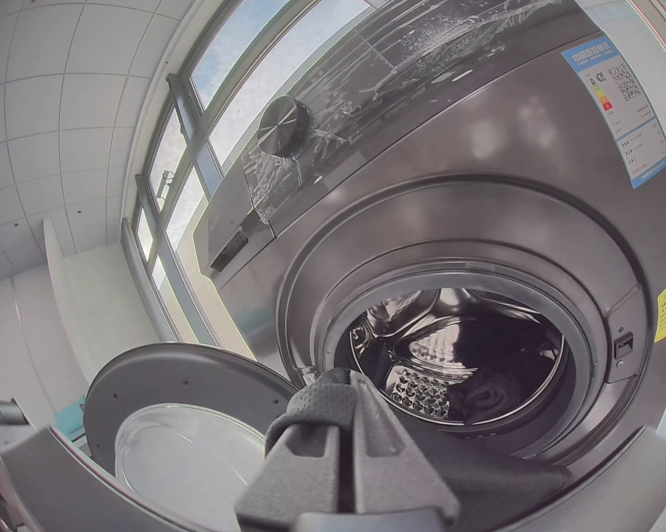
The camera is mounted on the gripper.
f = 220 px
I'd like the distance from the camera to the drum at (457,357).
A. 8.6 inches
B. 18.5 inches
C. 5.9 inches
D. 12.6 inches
B. 18.5 inches
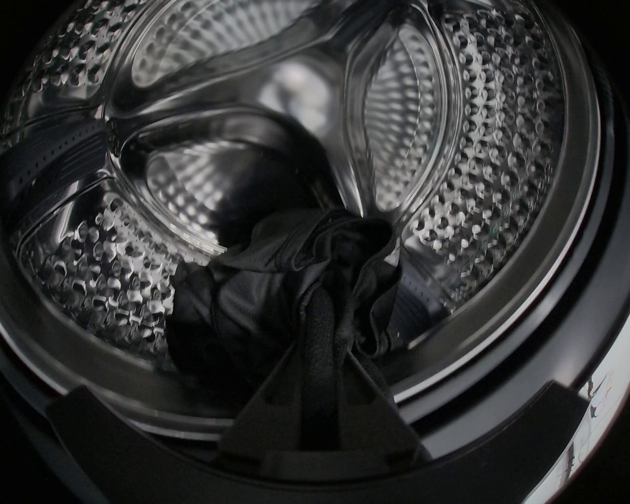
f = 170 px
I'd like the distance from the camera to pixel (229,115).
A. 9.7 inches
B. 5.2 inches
B. 5.2 inches
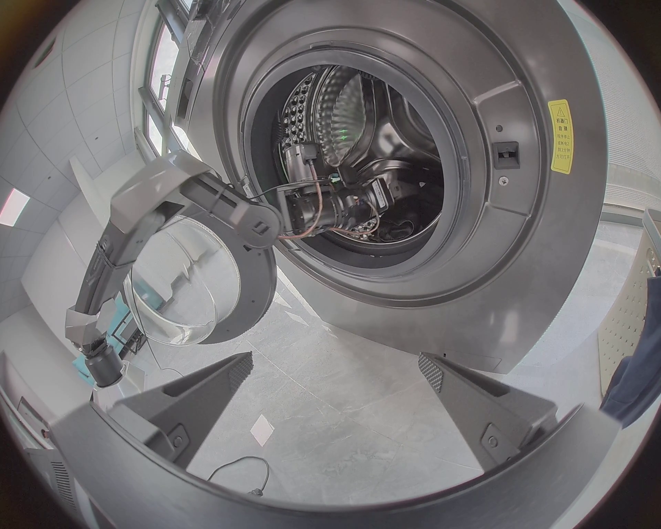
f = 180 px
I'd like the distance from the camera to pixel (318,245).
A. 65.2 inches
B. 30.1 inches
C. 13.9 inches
C. 13.9 inches
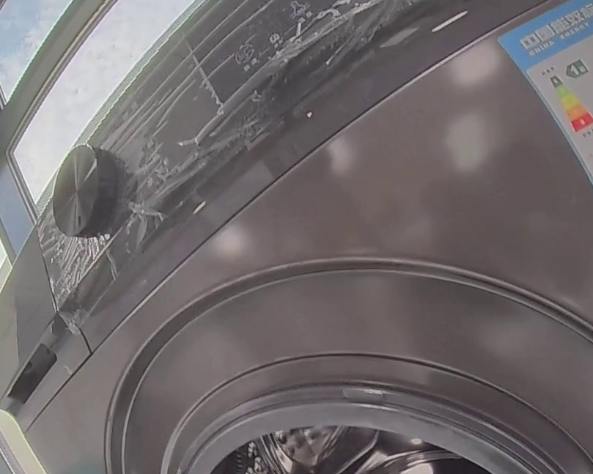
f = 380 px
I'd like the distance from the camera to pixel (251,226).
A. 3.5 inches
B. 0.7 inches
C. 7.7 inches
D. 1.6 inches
C. 7.7 inches
